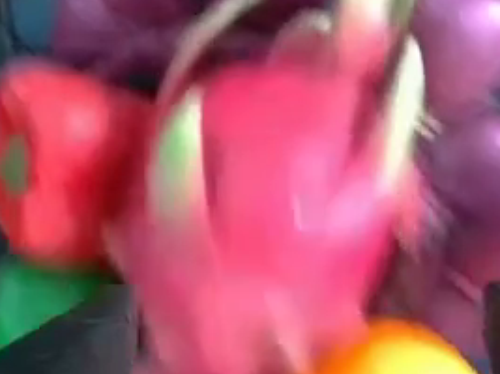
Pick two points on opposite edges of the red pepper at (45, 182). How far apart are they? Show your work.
Physical span ≈ 6.8 cm
Endpoints: (21, 255), (81, 74)
Apparent span = √((81 − 21)² + (255 − 74)²) = 191 px
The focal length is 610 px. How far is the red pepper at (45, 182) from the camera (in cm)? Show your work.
Distance from the camera = focal length × physical span ÷ apparent span = 610 × 6.8 ÷ 191 = 21.7 cm
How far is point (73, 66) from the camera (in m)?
0.252
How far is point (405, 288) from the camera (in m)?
0.210
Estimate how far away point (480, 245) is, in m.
0.203
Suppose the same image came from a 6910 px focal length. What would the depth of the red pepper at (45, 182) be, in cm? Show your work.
Distance from the camera = focal length × physical span ÷ apparent span = 6910 × 6.8 ÷ 191 = 246.0 cm
